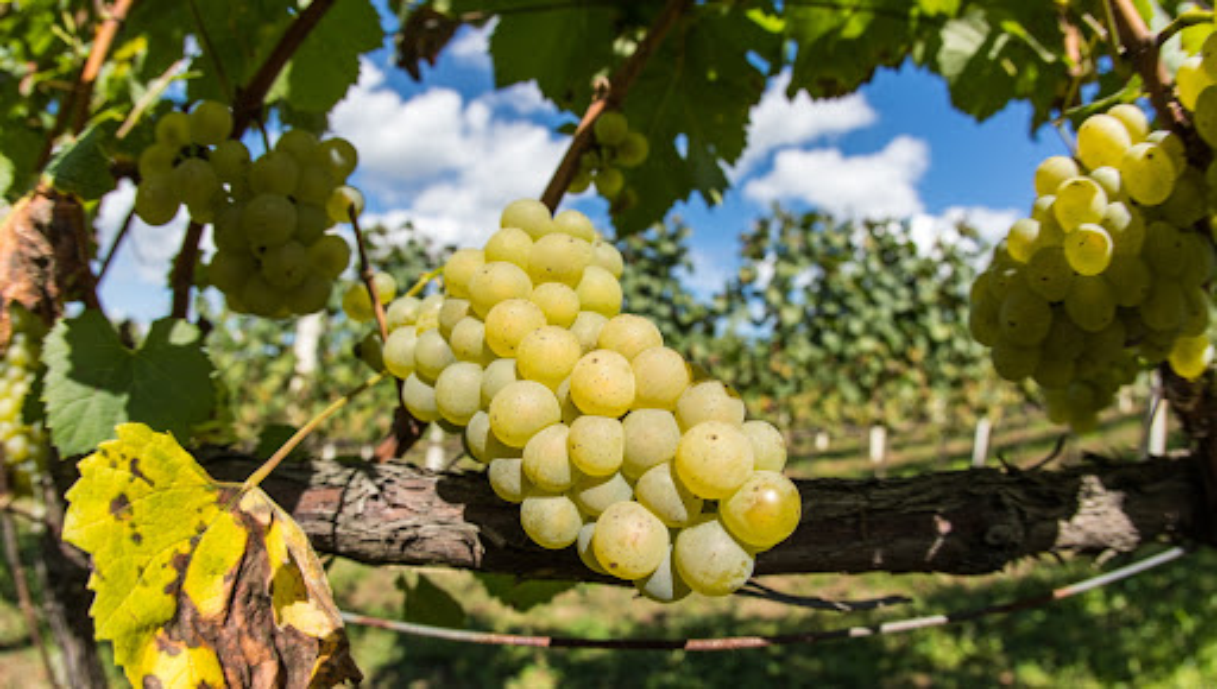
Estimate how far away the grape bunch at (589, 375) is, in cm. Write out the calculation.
Opposite edges: (448, 258), (740, 588)
Physical size ≈ 10.6 cm
Size in the image = √((740 - 448)² + (588 - 258)²) = 441 px
Focal length ≈ 770 px
Depth = focal length × physical size / size in the image = 770 × 10.6 / 441 = 18.5 cm
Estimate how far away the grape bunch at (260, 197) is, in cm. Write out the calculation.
Opposite edges: (135, 211), (346, 211)
Physical size ≈ 7.2 cm
Size in the image = 346 - 135 = 211 px
Depth = focal length × physical size / size in the image = 770 × 7.2 / 211 = 26.3 cm
